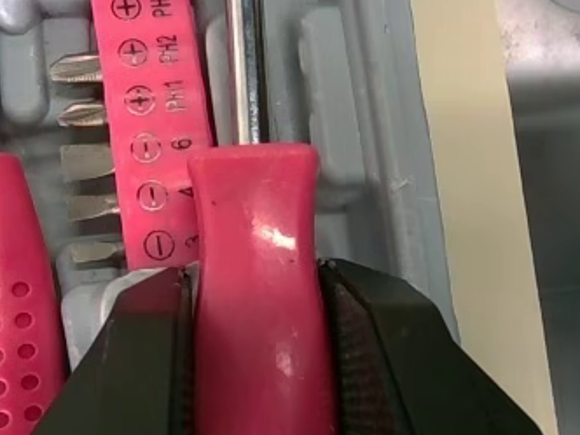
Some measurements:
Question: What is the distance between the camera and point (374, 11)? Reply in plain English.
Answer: The depth is 0.117 m.

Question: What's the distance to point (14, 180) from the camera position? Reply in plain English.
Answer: 0.106 m, roughly.

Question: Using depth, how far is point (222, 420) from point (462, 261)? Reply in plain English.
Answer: Approximately 0.065 m.

